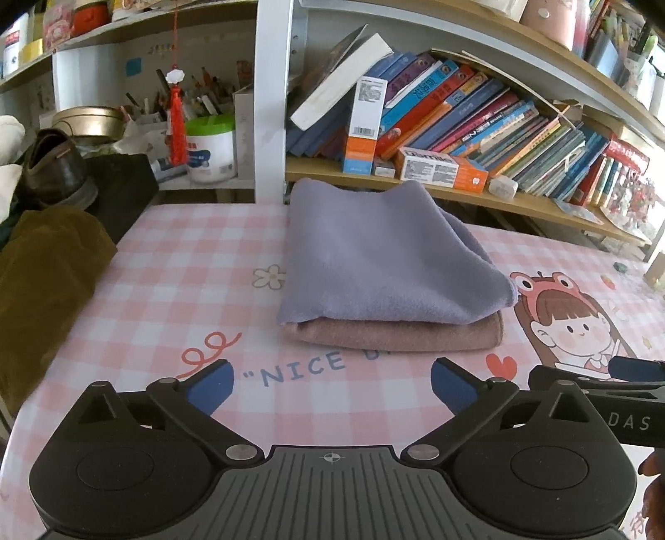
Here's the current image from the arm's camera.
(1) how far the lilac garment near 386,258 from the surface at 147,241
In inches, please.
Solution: approx. 11.1 inches
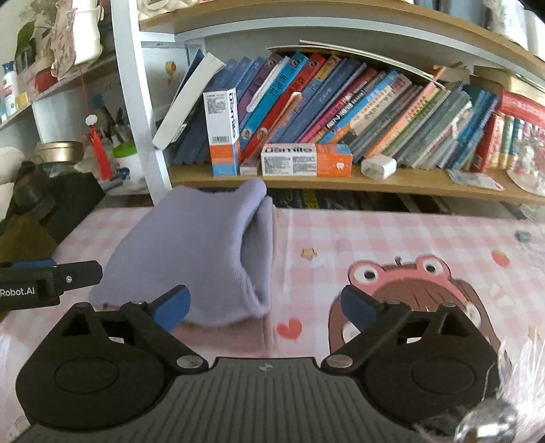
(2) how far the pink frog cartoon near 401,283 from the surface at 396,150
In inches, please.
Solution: approx. 10.1 inches
